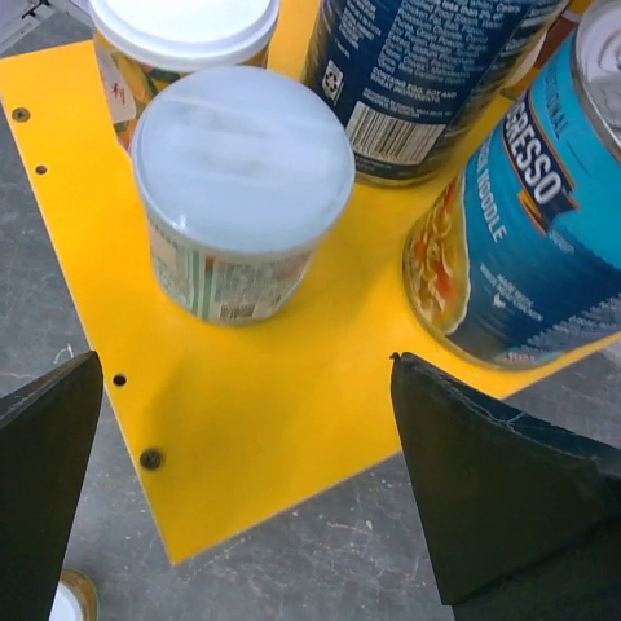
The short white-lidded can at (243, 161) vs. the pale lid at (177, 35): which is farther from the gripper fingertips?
pale lid
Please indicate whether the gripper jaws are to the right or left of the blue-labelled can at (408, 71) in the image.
left
